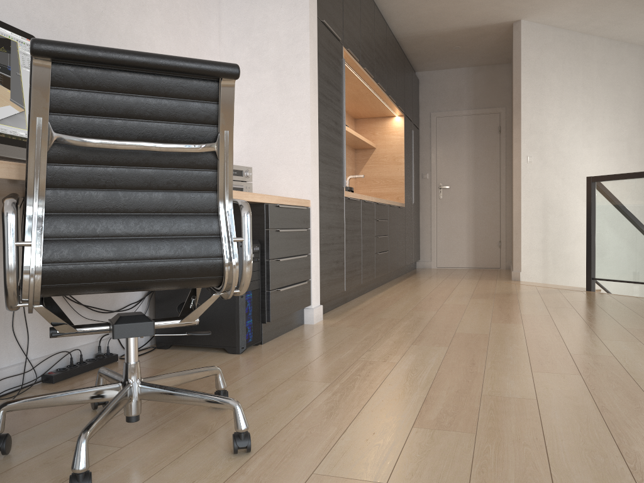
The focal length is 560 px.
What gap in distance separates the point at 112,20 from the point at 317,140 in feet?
4.48

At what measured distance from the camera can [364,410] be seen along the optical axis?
1777 mm

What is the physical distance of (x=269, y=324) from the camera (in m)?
2.88

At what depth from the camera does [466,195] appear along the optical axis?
295 inches

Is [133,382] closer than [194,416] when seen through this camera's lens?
Yes

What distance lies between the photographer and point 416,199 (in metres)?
7.42

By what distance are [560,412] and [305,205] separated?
6.22 feet

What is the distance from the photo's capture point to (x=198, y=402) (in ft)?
4.80

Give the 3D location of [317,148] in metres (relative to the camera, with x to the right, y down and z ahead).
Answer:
(-0.03, -0.58, 3.47)

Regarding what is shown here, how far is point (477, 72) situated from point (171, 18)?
537cm

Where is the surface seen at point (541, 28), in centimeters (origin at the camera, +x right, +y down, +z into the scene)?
(232, -224, 588)

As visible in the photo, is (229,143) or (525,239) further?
(525,239)

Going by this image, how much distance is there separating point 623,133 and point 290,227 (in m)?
5.21

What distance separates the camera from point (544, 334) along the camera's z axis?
2.97 m

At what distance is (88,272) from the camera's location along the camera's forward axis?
1.34m

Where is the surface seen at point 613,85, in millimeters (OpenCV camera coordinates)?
(3352, -1797, 6414)

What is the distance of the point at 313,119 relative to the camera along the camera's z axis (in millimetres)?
3398

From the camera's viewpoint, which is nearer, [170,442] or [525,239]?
[170,442]

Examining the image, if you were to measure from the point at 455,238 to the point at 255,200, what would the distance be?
539cm

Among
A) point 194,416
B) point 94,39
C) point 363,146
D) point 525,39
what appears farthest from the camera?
point 363,146

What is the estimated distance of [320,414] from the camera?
1.75 meters

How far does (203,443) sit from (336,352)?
3.78 feet

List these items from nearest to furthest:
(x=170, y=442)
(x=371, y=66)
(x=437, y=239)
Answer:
(x=170, y=442) → (x=371, y=66) → (x=437, y=239)
